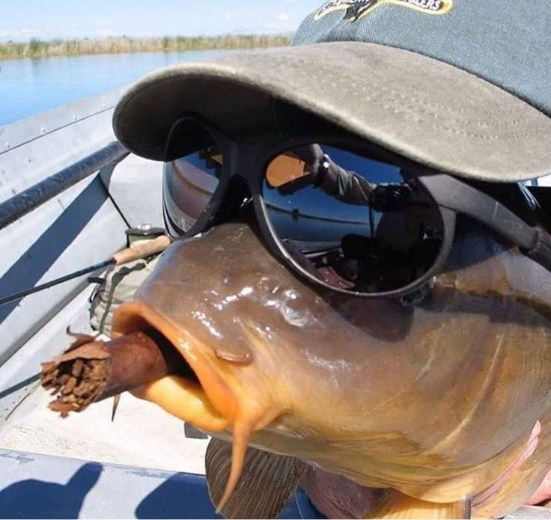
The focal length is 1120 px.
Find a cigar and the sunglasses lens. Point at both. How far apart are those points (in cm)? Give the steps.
Cigar: pixel (106, 367), depth ~ 31.4 cm
Sunglasses lens: pixel (351, 218), depth ~ 37.4 cm
Gap in the image plane ~ 8.5 cm
Depth gap = 37.4 - 31.4 = 6.0 cm
Total distance = sqrt(gap in the image plane**2 + depth gap**2) = sqrt(8.5**2 + 6.0**2) = 10.4 cm
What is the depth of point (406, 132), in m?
0.342
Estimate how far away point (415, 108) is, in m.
0.351
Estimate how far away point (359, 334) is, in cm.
37.3
